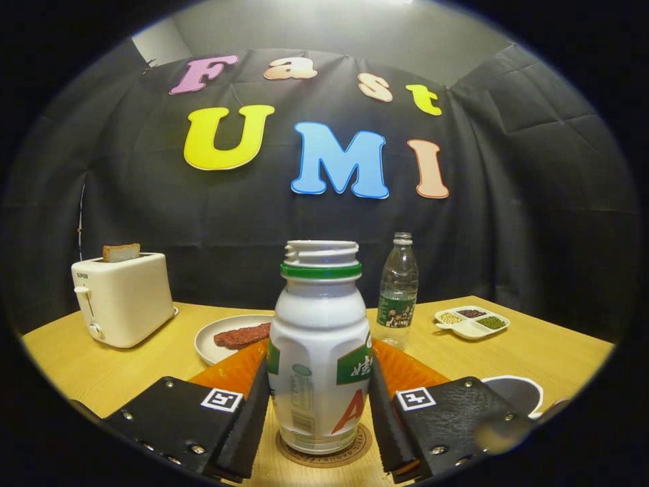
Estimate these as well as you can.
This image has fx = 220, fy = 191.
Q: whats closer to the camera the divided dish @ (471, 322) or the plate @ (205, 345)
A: plate
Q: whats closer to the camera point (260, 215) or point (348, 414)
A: point (348, 414)
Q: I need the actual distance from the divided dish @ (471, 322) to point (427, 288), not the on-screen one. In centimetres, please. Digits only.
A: 36
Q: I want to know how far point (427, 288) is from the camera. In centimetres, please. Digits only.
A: 71
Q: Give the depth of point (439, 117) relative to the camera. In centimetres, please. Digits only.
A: 73
